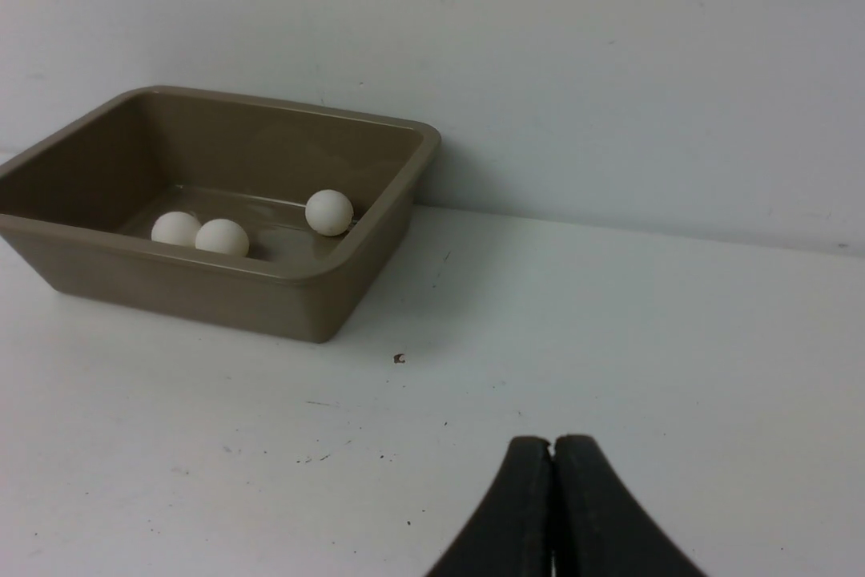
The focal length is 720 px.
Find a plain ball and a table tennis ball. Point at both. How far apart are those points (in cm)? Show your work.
Plain ball: pixel (176, 227), depth ≈ 59.3 cm
Table tennis ball: pixel (329, 207), depth ≈ 62.1 cm
Offset across the image ≈ 11.8 cm
Depth offset = 62.1 − 59.3 = 2.8 cm
Distance = √(offset across the image² + depth offset²) = √(11.8² + 2.8²) = 12.1 cm
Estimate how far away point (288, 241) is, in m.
0.635
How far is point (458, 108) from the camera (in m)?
0.626
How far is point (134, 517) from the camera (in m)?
0.424
